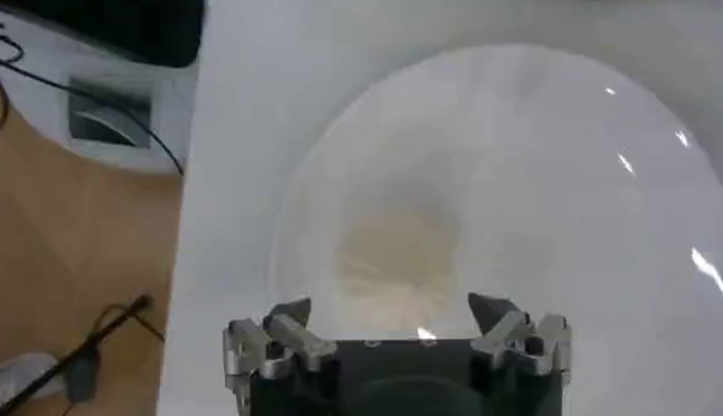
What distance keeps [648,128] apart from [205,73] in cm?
30.3

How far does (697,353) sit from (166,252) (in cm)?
110.0

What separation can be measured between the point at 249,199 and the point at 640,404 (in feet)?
1.036

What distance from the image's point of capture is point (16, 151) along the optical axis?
3.483 ft

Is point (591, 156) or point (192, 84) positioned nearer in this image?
point (591, 156)

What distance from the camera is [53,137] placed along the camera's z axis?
808 millimetres

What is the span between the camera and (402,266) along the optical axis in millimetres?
271

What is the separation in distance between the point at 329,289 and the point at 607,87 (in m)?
0.226

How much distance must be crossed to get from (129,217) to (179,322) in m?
0.919

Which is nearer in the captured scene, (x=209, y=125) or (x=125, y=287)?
(x=209, y=125)

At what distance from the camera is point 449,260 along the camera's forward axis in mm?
272

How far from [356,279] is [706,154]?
267 mm

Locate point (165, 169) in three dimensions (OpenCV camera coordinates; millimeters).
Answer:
(-416, -81, 834)

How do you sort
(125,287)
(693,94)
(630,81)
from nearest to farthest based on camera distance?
(630,81), (693,94), (125,287)

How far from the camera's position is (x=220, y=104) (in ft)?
0.914

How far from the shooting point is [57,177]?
3.481 feet

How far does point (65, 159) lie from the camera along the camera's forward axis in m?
1.057

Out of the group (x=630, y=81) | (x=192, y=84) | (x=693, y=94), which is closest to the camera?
(x=630, y=81)

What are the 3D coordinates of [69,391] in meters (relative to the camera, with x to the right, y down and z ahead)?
(-0.793, 0.500, 1.064)

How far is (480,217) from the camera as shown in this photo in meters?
0.271

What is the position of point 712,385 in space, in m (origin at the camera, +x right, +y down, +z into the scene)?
(0.249, 0.126, 0.264)

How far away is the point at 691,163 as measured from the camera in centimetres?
24.6

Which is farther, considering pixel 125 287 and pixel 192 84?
pixel 125 287
